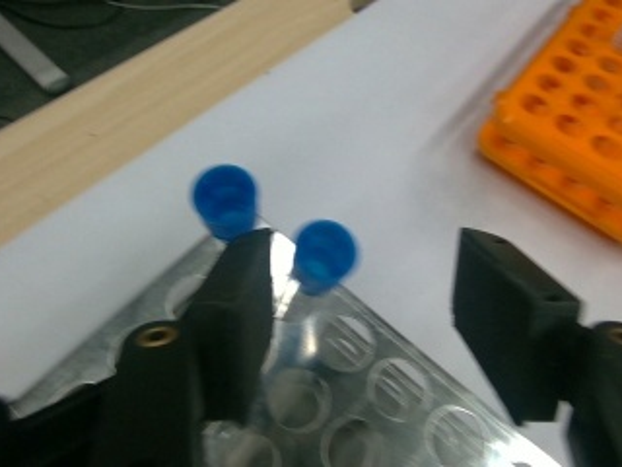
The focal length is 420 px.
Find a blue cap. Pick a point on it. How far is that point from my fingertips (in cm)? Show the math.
Where the fingertips would meet: at (362, 261), depth ≈ 11.4 cm
Blue cap: at (224, 191), depth ≈ 10.6 cm
Ahead = object depth − fingertip depth = 10.6 − 11.4 = -0.8 cm
Right of the fingertips ≈ -3.5 cm
Down from the fingertips ≈ -1.8 cm
Distance = √(ahead² + right² + down²) = √((-0.8)² + (-3.5)² + (-1.8)²) = 4.0 cm
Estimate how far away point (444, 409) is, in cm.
13.6
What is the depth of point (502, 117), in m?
0.236
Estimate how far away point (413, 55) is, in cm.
32.0
